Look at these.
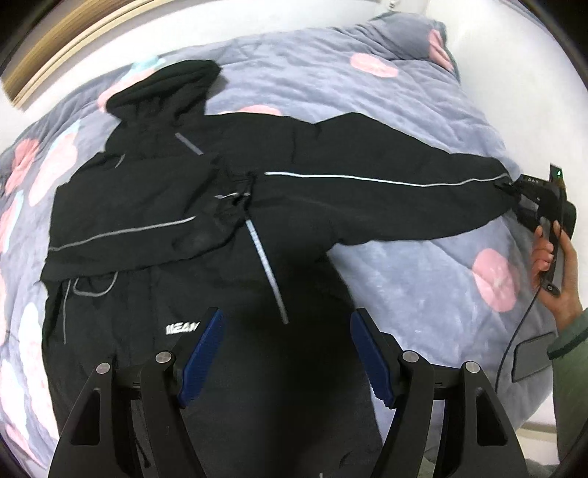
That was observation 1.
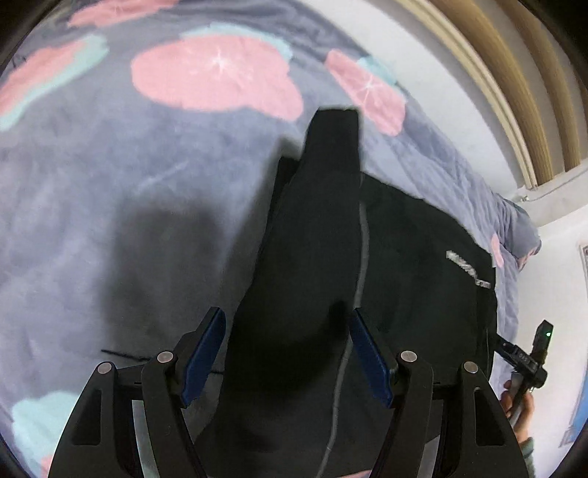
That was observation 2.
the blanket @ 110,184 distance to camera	13.3 cm
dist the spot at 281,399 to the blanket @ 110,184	19.2 cm
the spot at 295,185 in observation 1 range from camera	29.5 cm
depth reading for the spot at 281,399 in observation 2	10.3 cm
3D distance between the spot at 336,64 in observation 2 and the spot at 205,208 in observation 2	39.4 cm
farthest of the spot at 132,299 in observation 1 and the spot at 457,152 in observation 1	the spot at 457,152 in observation 1
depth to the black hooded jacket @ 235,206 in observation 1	27.5 cm
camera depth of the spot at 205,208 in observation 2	16.9 cm
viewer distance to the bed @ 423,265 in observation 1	28.4 cm
